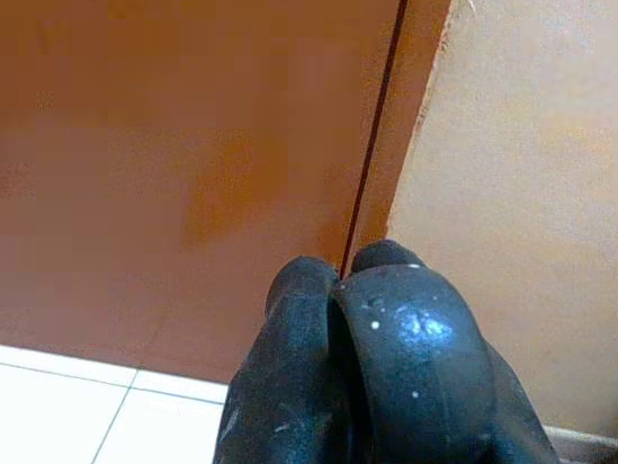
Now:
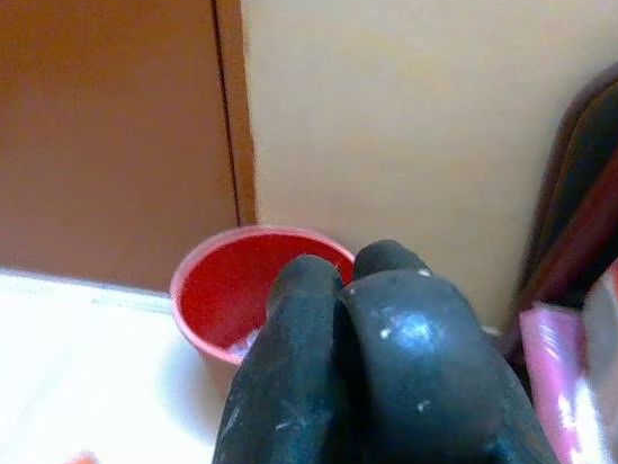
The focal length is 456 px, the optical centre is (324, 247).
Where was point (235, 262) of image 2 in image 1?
hidden
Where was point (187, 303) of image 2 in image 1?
hidden
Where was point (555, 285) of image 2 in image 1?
out of view
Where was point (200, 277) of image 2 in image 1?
hidden
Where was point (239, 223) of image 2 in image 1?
hidden
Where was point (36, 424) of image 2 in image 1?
out of view
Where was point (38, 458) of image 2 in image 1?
out of view
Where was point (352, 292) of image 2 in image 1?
on the gripper
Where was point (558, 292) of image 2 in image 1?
out of view
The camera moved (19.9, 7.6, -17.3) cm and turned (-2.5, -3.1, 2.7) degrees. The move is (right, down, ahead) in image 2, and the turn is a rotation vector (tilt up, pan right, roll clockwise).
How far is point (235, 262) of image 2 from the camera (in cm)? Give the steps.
Match in image 1: hidden, so can't triangulate
Depth by eye ≈ 76.8 cm
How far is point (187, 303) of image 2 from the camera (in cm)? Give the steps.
Match in image 1: hidden, so can't triangulate
Depth by eye ≈ 71.9 cm
